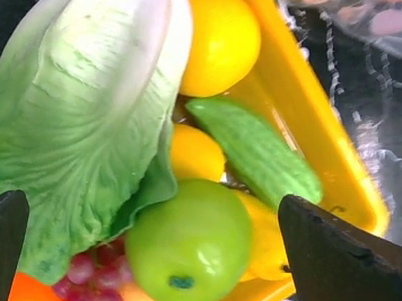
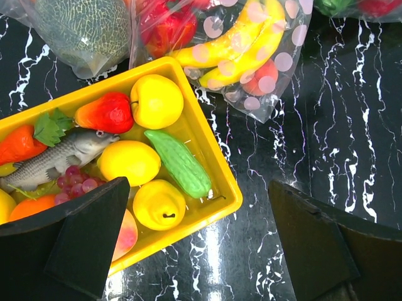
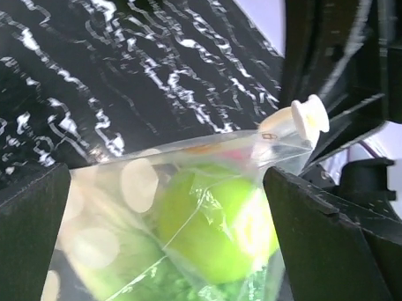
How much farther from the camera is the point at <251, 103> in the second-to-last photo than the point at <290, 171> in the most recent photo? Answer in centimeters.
20.5
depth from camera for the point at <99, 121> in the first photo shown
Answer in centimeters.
21.5
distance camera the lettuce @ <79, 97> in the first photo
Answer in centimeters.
21.0
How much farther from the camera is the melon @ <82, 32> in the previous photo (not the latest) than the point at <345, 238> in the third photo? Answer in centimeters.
21.0
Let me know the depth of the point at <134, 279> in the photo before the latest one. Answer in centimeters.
38.0
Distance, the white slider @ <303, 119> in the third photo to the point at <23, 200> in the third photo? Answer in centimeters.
13.4
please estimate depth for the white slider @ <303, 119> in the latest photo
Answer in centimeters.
17.7
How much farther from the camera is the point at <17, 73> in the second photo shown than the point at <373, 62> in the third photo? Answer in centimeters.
19.7
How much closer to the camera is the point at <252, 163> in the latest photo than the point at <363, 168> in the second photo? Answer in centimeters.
25.8
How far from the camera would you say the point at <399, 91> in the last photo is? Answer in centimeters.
19.0
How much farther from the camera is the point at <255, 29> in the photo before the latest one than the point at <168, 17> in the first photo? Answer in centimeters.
7.8
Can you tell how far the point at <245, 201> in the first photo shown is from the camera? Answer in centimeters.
33.9
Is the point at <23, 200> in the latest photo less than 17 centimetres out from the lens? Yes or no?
yes
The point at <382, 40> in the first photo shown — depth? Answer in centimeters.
38.5
